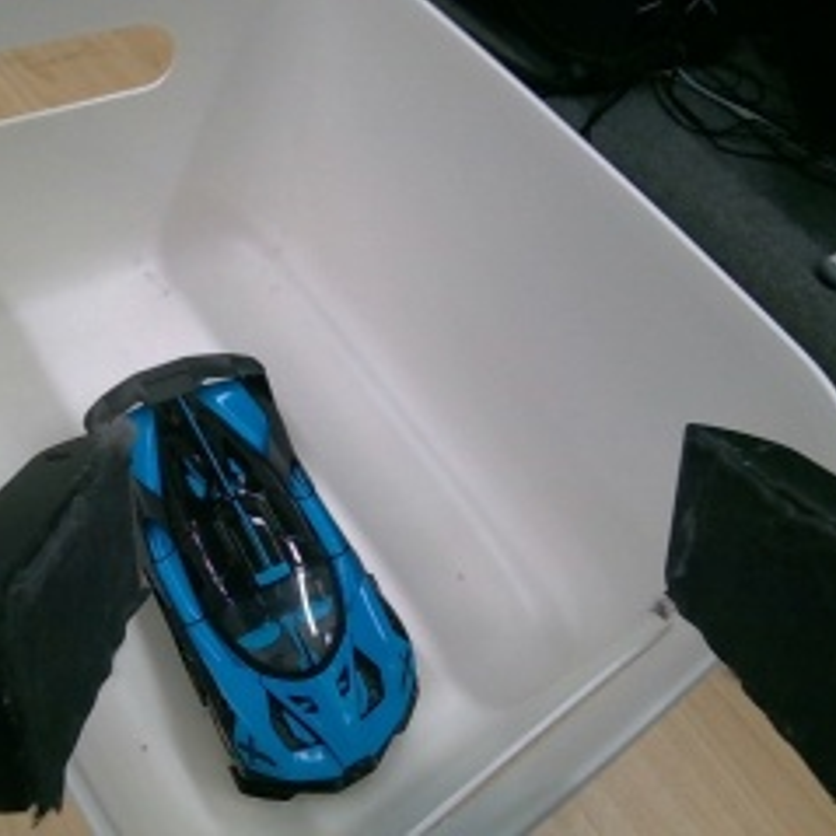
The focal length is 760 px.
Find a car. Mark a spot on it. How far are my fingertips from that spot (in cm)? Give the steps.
Where the fingertips would meet: pixel (398, 460), depth ≈ 11.2 cm
Car: pixel (281, 617), depth ≈ 22.6 cm
Ahead = object depth - fingertip depth = 22.6 - 11.2 = 11.4 cm
Right of the fingertips ≈ -2.6 cm
Down from the fingertips ≈ 5.3 cm
Total distance = √(ahead² + right² + down²) = √(11.4² + (-2.6)² + 5.3²) = 12.8 cm
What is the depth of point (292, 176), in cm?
32.1
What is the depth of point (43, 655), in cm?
6.9
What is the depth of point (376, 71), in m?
0.264
